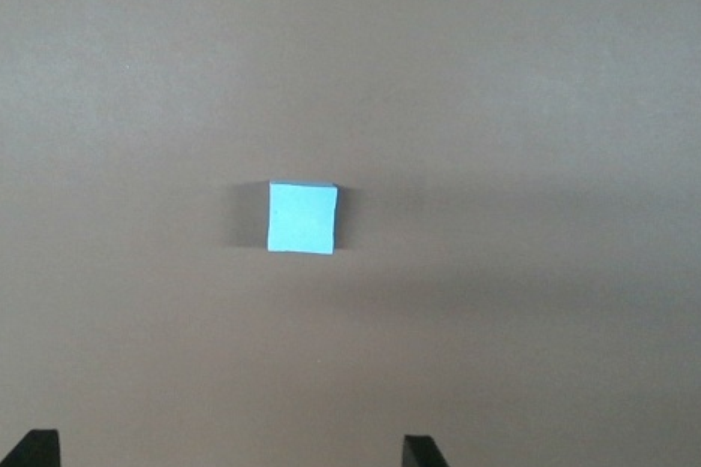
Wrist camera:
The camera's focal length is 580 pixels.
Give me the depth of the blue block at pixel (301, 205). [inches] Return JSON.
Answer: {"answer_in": 20.2}
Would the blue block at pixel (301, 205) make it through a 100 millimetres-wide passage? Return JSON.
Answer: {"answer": true}
